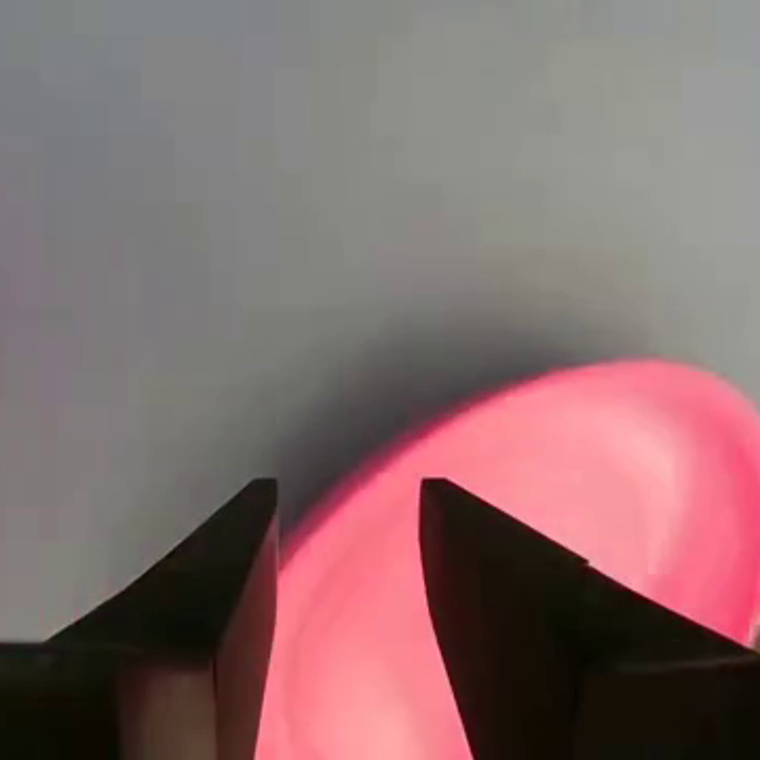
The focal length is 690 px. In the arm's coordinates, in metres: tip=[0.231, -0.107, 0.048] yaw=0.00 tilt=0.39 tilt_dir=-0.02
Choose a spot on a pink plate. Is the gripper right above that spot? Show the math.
Pink plate: at (621, 452)
Spot straight below the gripper: (231, 387)
Offset right in the picture ≈ 0.119 m
Offset up in the picture ≈ -0.034 m
Picture right, in the arm's axes = (cos(yaw), sin(yaw)) = (cos(0.00), sin(0.00)) = (1.000, 0.000)
Picture up, in the arm's axes = (-sin(yaw), cos(yaw)) = (0.000, 1.000)
Move = offset right · picture right + offset up · picture up = 0.119 · (1.000, 0.000) + (-0.034) · (0.000, 1.000) = (0.119, -0.034) m
Goal = tip + move = (0.231, -0.107) + (0.119, -0.034) = (0.350, -0.141) m
Length of the move = √(0.119² + (-0.034)²) = 0.124 m
Lined up (within 0.02 m)? 0.124 ≥ 0.02, so no
